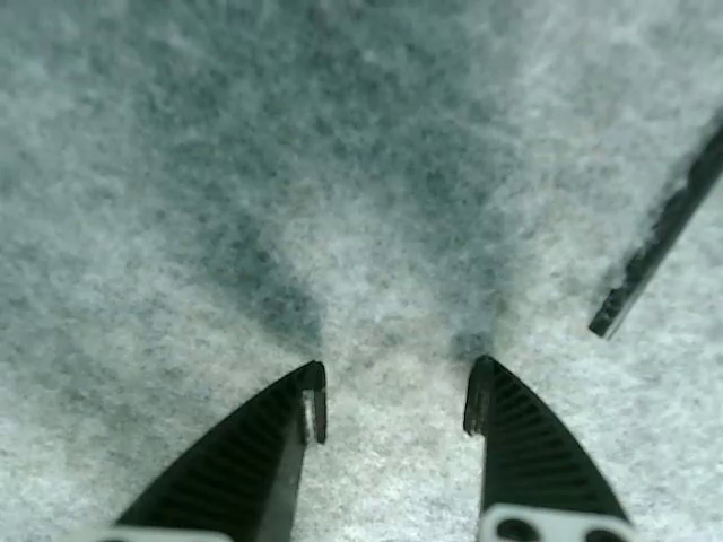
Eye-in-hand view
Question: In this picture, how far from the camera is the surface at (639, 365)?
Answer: 12.1 cm

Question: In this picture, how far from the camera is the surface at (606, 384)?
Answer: 12.4 cm

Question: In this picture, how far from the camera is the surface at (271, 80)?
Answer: 9.3 cm

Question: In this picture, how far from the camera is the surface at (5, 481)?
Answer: 14.8 cm

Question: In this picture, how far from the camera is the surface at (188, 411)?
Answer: 13.3 cm

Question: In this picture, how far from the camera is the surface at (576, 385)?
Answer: 12.5 cm

